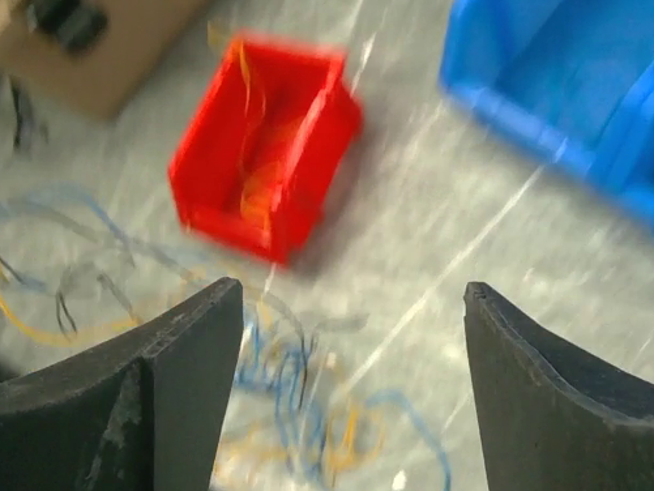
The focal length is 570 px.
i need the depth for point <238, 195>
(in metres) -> Approximately 0.557 m
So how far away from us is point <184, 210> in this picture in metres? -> Approximately 0.521 m
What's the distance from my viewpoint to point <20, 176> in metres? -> Approximately 0.694 m
